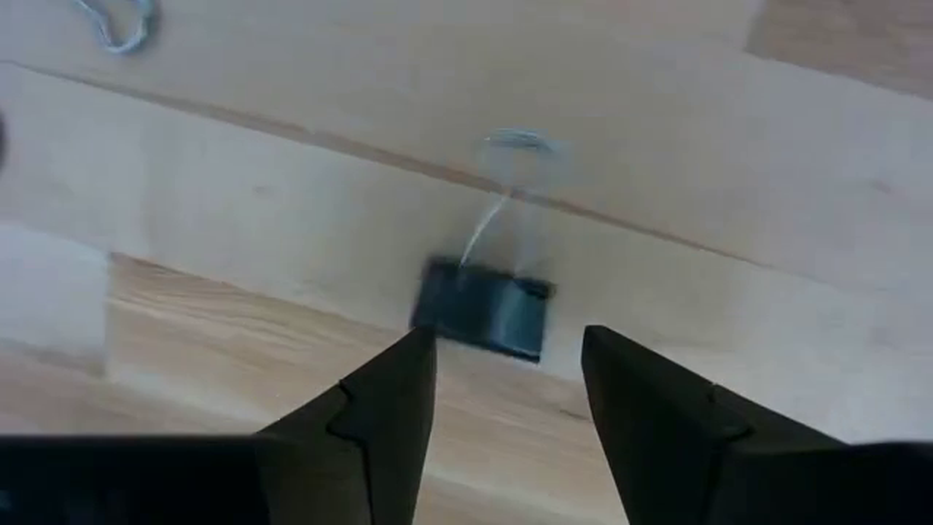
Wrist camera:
In this image, the depth of the small black binder clip located at (481, 309) is roughly 11.8 cm.
Aligning the claw with the small black binder clip located at (481, 309) in the tool frame takes 0.7 cm to the left and 0.5 cm up.
